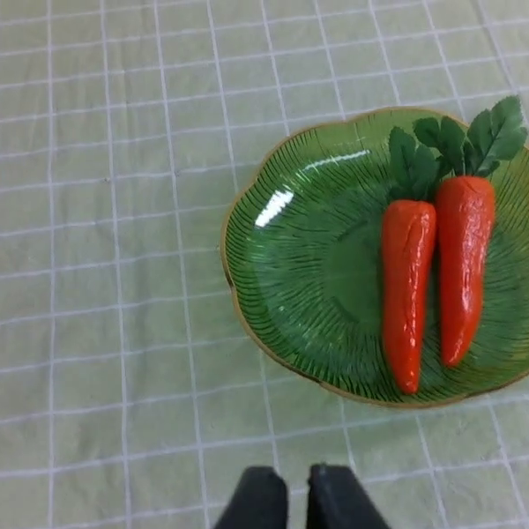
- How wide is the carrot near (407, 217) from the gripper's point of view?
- Something like 0.033 meters.
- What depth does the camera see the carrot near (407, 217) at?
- I'd say 0.543 meters.
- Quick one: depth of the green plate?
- 0.590 meters, roughly.
